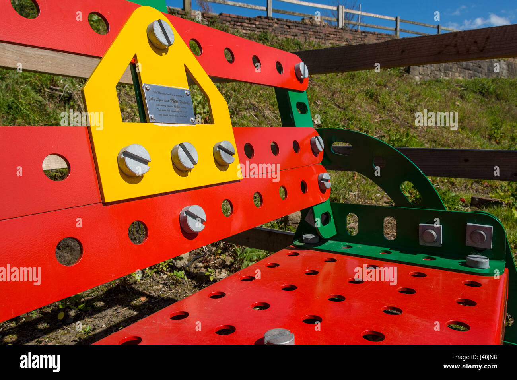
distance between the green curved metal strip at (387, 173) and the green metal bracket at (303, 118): 8.4 inches
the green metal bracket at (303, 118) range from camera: 42.6 inches
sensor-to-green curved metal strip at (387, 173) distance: 43.5 inches
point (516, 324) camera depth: 39.9 inches
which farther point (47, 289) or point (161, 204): point (161, 204)
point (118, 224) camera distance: 25.7 inches
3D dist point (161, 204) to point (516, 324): 29.6 inches
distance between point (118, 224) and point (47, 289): 4.5 inches
